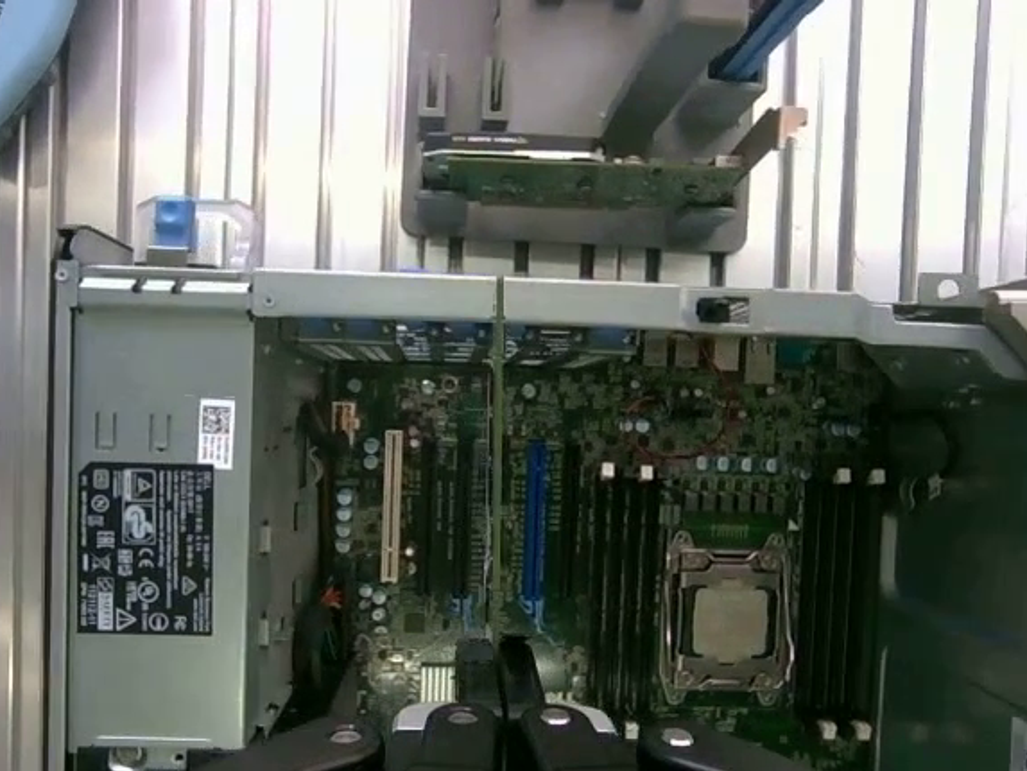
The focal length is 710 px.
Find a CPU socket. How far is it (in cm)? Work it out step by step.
Pixel: (728, 619)
Edge pixels: (726, 690), (728, 548)
Apparent span = √((728 − 726)² + (690 − 548)²) = 142 px
Physical span ≈ 8.3 cm
Distance from the camera = focal length × physical span / apparent span = 710 × 8.3 / 142 = 41.5 cm
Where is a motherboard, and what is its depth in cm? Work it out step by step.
Pixel: (429, 431)
Edge pixels: (327, 536), (873, 563)
Apparent span = √((873 − 327)² + (563 − 536)²) = 547 px
Physical span ≈ 32.0 cm
Distance from the camera = focal length × physical span / apparent span = 710 × 32.0 / 547 = 41.5 cm
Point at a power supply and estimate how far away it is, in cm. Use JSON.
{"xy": [162, 537], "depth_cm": 26.0}
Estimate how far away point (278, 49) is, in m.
0.42
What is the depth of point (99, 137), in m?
0.42
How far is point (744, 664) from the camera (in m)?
0.41
